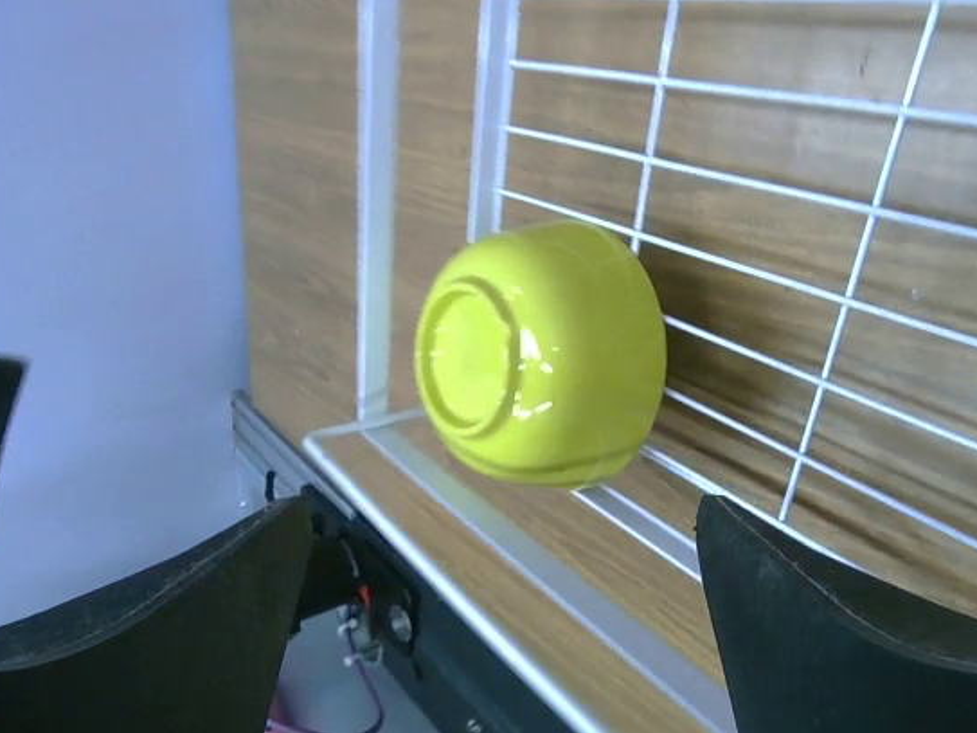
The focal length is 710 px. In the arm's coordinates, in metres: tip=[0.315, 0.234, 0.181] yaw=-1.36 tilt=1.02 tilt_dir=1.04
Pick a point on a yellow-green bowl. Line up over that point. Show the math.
Yellow-green bowl: at (542, 352)
Spot straight below the gripper: (871, 395)
Error right in the picture ≈ -0.070 m
Error up in the picture ≈ 0.018 m
Picture right, in the arm's axes = (cos(yaw), sin(yaw)) = (cos(-1.36), sin(-1.36)) = (0.209, -0.978)
Picture up, in the arm's axes = (-sin(yaw), cos(yaw)) = (0.978, 0.209)
Move = error right × picture right + error up × picture up = -0.070 × (0.209, -0.978) + 0.018 × (0.978, 0.209) = (0.003, 0.072) m
Target = tip + move = (0.315, 0.234) + (0.003, 0.072) = (0.318, 0.306) m
Length of the move = √(0.003² + 0.072²) = 0.072 m
Already lined up (within 0.02 m)? 0.072 ≥ 0.02, so no
